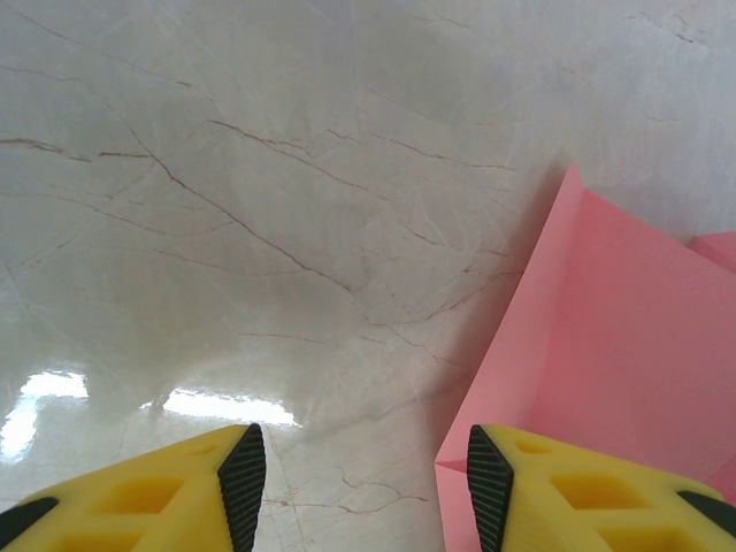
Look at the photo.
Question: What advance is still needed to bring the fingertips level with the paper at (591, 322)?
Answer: 2.4 in

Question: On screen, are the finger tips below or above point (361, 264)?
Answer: below

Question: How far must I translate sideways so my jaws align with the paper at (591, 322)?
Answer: right by 3.0 in

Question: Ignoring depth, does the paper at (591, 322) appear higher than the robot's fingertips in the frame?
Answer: yes

